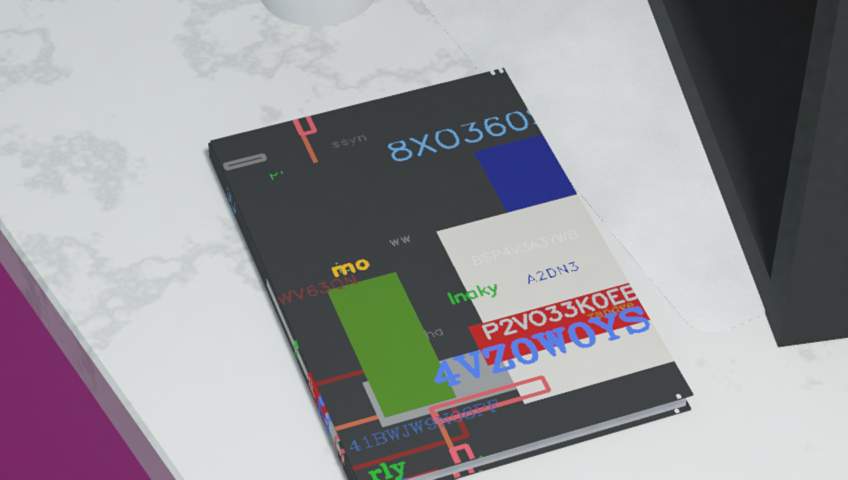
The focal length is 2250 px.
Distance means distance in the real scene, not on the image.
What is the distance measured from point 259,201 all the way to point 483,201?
8.6 centimetres

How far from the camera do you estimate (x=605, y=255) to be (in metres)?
0.847

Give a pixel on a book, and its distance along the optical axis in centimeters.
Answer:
(443, 283), 83.7 centimeters

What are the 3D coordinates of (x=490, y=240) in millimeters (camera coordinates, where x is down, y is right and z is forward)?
(0, 25, 852)

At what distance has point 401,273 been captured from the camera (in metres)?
0.840

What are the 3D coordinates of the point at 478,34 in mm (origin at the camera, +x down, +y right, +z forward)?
(-86, 23, 946)

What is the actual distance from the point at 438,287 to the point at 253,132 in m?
0.110

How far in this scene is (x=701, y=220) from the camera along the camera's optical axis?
0.872m

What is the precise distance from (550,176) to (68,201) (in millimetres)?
188

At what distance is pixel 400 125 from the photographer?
2.936 feet

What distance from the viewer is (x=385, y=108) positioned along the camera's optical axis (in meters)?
0.902

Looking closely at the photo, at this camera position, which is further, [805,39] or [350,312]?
[805,39]

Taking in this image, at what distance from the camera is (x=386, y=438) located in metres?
0.786

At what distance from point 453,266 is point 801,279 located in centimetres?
13.0

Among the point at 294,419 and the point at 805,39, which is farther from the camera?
the point at 805,39

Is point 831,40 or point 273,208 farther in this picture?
point 273,208

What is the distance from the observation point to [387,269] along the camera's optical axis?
33.13 inches

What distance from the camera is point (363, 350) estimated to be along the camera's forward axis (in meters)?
0.814
